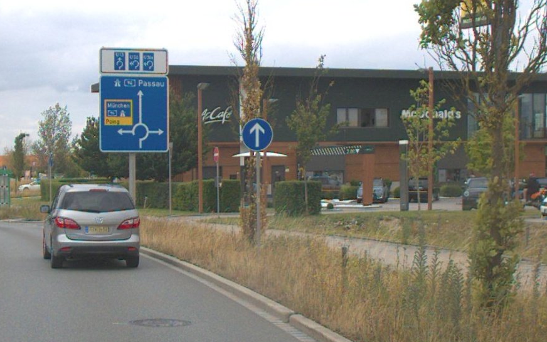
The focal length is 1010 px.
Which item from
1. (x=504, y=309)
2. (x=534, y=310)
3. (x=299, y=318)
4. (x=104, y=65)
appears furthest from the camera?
(x=104, y=65)

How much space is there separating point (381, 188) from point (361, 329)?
58173 mm

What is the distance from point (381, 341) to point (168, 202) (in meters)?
46.5

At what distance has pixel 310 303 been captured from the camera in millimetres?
11883

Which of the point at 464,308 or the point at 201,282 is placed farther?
the point at 201,282

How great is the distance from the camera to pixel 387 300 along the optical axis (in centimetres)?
1123

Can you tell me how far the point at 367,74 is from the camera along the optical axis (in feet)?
259

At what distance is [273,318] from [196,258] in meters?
8.35

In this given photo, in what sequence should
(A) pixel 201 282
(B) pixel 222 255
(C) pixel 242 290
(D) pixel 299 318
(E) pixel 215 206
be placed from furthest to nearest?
1. (E) pixel 215 206
2. (B) pixel 222 255
3. (A) pixel 201 282
4. (C) pixel 242 290
5. (D) pixel 299 318

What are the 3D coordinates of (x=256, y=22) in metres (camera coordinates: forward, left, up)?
(20.71, 0.35, 2.86)

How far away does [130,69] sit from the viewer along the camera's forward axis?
117 feet

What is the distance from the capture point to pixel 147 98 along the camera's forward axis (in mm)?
35947

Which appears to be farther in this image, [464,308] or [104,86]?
[104,86]

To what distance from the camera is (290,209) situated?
41.5 m

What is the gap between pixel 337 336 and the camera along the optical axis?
10.0 m

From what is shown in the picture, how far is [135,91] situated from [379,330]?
27.2m

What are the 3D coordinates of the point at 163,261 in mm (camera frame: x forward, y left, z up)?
(21411, 2334, -1850)

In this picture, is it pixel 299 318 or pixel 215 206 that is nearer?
pixel 299 318

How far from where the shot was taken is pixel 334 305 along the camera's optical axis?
494 inches

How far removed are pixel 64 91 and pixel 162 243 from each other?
11408 millimetres

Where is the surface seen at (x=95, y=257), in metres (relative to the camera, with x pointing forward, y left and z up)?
(19.29, 3.43, -1.59)

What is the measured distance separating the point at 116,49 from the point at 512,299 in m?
29.5

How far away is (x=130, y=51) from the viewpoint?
35.7 metres
